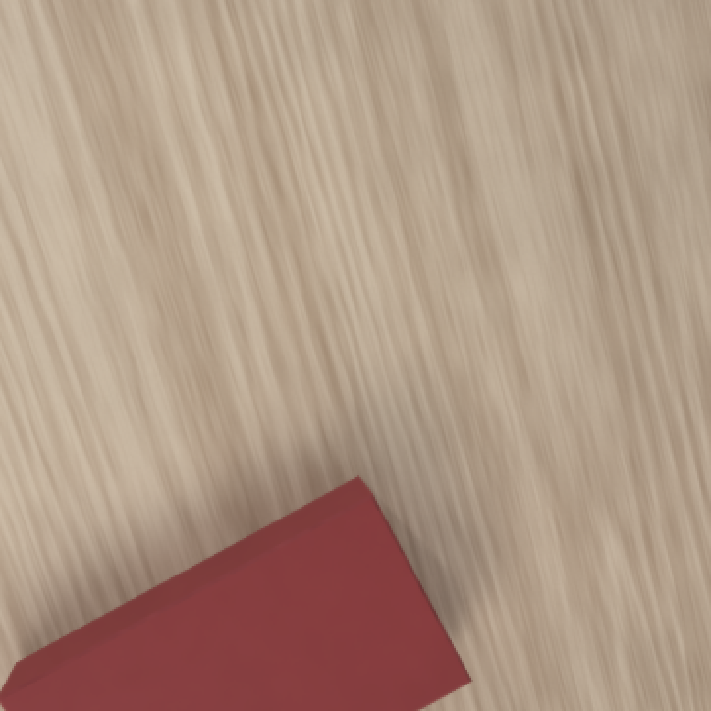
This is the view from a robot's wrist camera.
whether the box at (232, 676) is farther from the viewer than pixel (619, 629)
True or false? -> False.
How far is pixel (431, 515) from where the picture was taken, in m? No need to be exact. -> 0.23 m.
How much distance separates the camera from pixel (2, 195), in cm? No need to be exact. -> 20 cm.
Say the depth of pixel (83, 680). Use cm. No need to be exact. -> 19 cm.
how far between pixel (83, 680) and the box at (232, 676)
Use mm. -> 36 mm.
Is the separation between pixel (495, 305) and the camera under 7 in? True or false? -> False.
